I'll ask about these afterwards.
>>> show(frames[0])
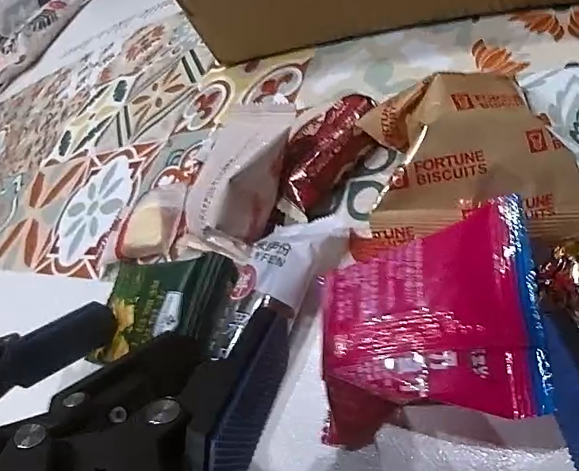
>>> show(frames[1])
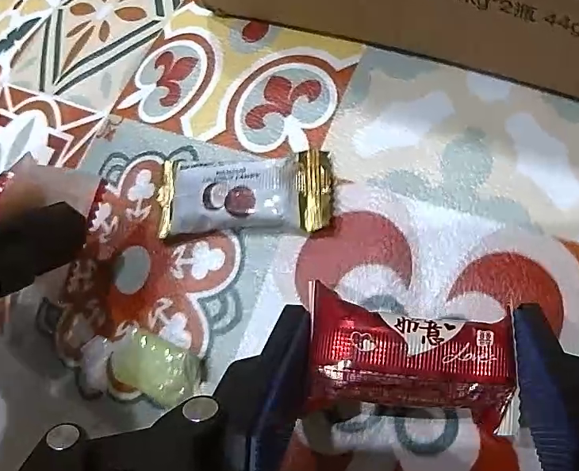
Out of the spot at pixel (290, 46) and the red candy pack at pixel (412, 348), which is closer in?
The red candy pack at pixel (412, 348).
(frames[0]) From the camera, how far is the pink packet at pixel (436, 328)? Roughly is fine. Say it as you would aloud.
Ten centimetres.
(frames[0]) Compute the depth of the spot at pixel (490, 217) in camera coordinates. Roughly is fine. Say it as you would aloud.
Eleven centimetres.
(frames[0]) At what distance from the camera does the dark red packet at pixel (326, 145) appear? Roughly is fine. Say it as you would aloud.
Nineteen centimetres.
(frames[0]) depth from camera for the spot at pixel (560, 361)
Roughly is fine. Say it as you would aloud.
Nine centimetres.
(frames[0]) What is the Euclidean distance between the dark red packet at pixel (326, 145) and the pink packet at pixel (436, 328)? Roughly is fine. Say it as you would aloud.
Ten centimetres.
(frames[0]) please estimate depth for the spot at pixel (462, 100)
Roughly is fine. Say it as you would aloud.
Thirteen centimetres.
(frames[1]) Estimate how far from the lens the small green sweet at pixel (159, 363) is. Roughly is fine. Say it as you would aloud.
Thirteen centimetres.
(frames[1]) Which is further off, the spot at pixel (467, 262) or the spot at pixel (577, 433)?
The spot at pixel (467, 262).
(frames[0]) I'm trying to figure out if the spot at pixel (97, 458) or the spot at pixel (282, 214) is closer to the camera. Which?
The spot at pixel (97, 458).
